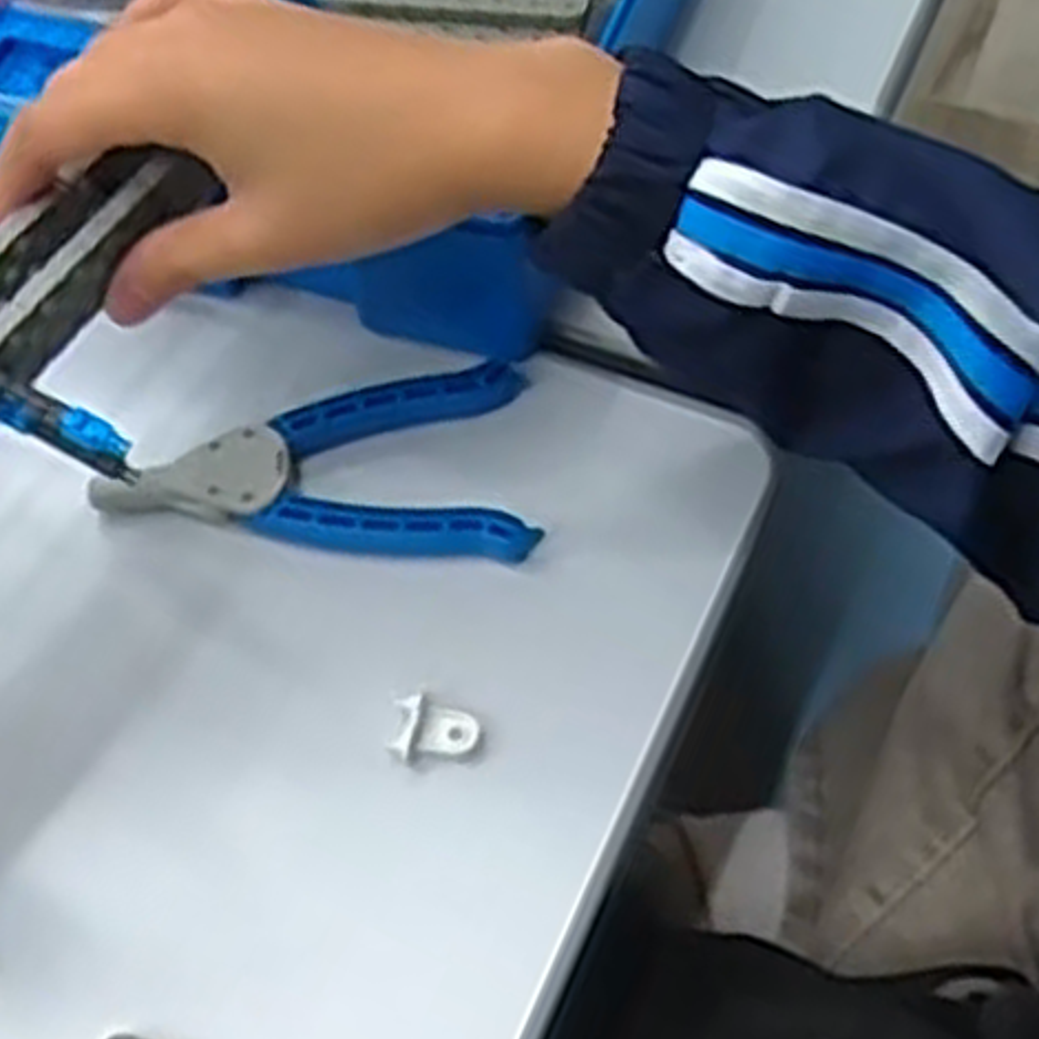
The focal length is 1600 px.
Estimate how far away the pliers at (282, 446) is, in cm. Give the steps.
Opposite edges: (93, 486), (542, 534)
Real size parallel to the image plane ≈ 14.1 cm
Size in the image = √((542 - 93)² + (534 - 486)²) = 452 px
Depth = focal length · real size / size in the image = 1600 · 14.1 / 452 = 49.9 cm
